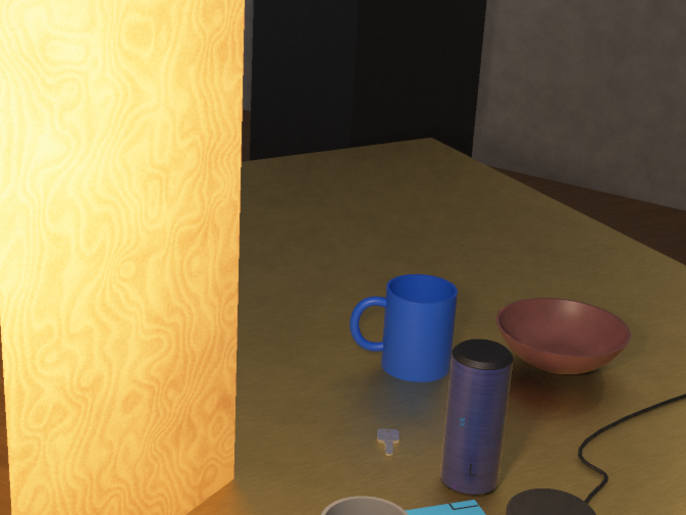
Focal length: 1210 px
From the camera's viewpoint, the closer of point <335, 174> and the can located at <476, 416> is the can located at <476, 416>.
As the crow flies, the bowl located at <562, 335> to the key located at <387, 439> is 0.3 m.
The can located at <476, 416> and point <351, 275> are 0.5 m apart.
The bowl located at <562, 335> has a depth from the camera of 1.4 m.
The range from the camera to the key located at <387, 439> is 1.2 m.
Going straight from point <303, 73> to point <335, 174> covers 1.1 m.
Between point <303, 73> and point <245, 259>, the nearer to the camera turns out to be point <245, 259>.
